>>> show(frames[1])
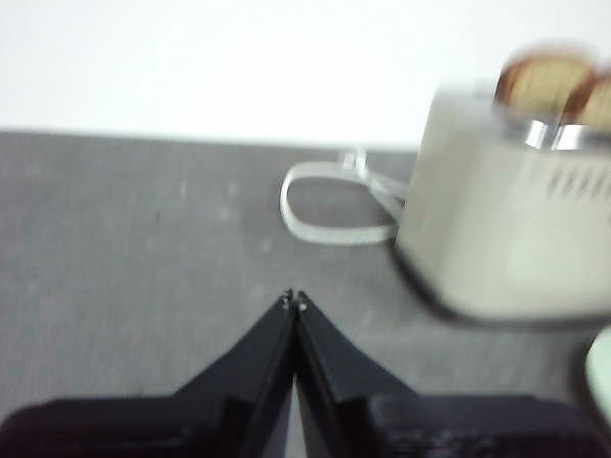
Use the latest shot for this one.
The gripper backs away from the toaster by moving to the left.
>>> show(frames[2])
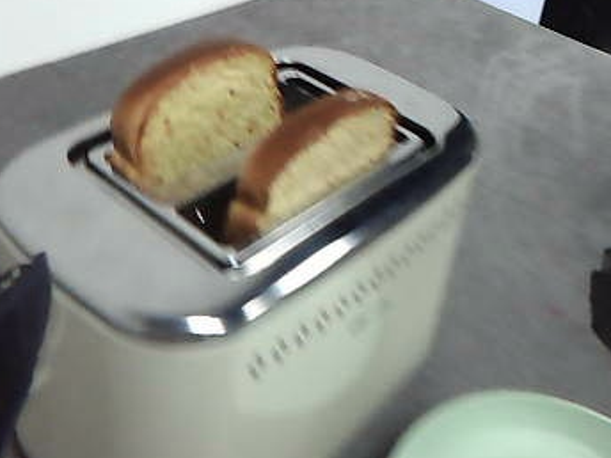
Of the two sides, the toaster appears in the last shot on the left.
